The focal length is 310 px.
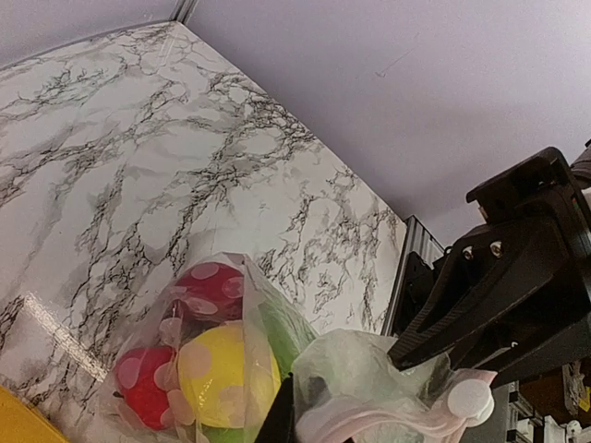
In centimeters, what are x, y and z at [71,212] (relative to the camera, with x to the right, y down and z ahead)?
(-25.0, -1.6, 27.6)

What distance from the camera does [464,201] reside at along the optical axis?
0.624 metres

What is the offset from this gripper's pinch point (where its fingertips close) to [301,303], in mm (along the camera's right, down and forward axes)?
(-1, 46, 308)

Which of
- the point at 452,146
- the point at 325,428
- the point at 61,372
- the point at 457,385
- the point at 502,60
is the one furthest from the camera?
the point at 452,146

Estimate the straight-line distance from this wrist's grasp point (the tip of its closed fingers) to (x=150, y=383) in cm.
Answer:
16.7

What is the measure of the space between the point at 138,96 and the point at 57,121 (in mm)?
134

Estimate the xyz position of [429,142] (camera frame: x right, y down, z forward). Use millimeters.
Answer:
(262, -173, 582)

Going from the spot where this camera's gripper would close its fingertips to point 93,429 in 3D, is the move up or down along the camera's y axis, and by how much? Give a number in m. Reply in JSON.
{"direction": "down", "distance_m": 0.126}

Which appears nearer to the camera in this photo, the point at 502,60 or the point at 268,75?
the point at 502,60

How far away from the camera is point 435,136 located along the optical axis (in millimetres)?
570

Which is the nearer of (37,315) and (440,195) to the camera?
(37,315)

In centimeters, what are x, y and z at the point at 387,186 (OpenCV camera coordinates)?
(19.4, -9.2, 68.0)

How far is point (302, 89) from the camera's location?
615mm

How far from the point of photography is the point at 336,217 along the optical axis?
0.529 m

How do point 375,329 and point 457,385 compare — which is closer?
point 457,385

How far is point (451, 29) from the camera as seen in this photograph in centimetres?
43.4

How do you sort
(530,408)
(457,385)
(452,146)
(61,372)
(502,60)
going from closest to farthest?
(457,385) → (61,372) → (502,60) → (452,146) → (530,408)

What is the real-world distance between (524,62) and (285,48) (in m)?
0.471

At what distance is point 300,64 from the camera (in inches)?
22.87

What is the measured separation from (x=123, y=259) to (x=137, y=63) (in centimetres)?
36.0

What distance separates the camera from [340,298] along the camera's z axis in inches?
17.50

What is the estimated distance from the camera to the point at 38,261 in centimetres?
23.3

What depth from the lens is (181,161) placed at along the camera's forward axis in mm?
397

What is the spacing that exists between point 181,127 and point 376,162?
1.349 feet

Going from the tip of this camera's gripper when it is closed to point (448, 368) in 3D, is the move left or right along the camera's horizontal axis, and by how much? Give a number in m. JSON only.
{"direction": "right", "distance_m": 0.062}

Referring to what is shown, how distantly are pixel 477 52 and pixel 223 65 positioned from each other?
1.625 ft

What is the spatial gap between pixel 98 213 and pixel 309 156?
0.386 metres
